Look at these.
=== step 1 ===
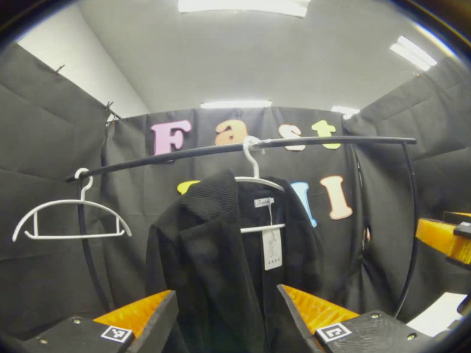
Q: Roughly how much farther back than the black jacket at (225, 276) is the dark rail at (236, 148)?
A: 0.17 meters
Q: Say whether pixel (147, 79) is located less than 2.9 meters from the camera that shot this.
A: yes
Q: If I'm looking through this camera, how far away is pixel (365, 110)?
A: 1.25 meters
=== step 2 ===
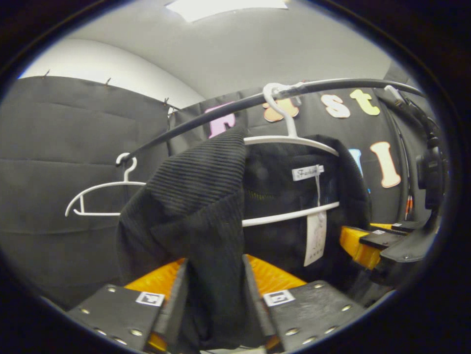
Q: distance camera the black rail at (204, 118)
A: 0.26 meters
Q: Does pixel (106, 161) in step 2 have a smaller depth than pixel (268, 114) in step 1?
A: yes
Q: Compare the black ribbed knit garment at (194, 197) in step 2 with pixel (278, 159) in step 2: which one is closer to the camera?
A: the black ribbed knit garment at (194, 197) in step 2
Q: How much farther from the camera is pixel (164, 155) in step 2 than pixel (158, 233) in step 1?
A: 0.88 meters
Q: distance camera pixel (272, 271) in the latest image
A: 0.09 meters
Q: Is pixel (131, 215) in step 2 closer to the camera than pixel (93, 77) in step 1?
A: yes
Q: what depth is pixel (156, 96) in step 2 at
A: 1.46 meters
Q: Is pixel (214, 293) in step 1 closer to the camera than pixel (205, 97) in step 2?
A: yes
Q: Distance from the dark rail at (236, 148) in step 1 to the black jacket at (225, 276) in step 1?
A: 0.28 meters
